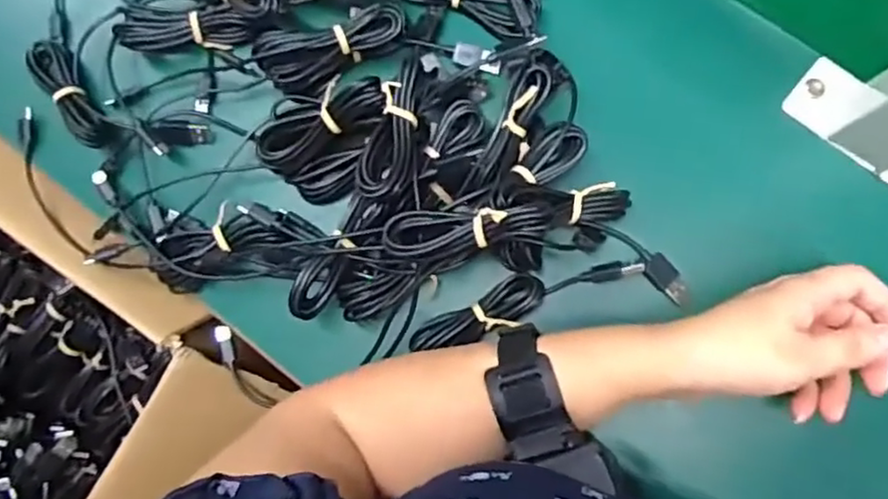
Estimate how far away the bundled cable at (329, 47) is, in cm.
41.6
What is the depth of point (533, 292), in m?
0.39
